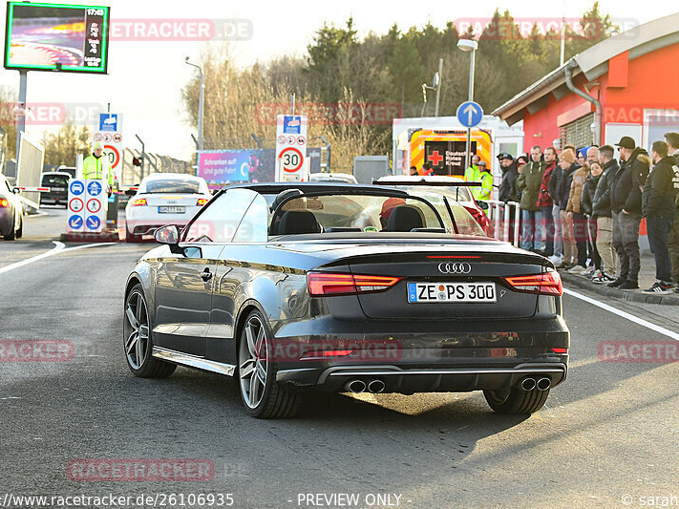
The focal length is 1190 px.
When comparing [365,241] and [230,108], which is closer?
[365,241]

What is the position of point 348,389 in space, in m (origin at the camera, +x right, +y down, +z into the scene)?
(0.05, 0.72, 6.36)

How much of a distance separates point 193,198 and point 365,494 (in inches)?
827

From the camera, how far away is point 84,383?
812cm

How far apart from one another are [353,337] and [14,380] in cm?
303

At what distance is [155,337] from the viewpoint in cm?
831

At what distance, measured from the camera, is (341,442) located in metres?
6.22

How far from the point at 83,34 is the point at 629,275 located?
3335 centimetres

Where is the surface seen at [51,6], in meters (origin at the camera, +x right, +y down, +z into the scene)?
(-10.87, -9.36, 44.84)

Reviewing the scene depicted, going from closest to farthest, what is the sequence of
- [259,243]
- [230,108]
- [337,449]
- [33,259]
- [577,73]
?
[337,449] → [259,243] → [33,259] → [577,73] → [230,108]

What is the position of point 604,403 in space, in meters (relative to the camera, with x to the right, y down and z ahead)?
(1.72, 0.97, 7.68)

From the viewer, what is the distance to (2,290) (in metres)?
15.0

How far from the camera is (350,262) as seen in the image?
633 centimetres

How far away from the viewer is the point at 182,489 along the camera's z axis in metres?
5.14

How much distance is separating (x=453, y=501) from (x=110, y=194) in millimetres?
28019

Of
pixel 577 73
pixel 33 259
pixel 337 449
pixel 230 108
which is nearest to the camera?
pixel 337 449

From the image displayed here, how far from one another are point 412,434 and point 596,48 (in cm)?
2017

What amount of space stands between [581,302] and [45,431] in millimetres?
9537

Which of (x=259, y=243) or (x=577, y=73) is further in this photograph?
(x=577, y=73)

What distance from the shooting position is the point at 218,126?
7613cm

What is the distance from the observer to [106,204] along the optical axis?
2889 cm

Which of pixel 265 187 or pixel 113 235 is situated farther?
pixel 113 235

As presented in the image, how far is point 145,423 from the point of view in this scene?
6.68 metres
